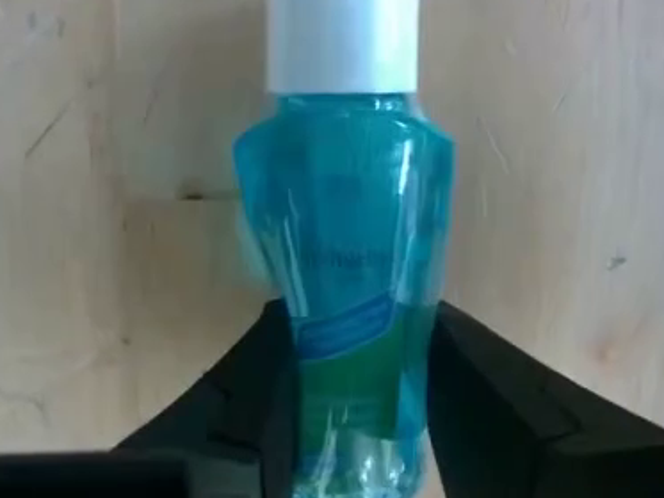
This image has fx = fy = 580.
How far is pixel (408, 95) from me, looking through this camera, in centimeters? 8.2 cm
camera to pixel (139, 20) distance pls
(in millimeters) 78 mm
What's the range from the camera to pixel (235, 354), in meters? 0.082 m
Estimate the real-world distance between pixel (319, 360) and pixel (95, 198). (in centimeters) 4.1 cm
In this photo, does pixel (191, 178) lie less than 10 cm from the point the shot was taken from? yes
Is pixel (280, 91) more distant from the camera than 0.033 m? yes
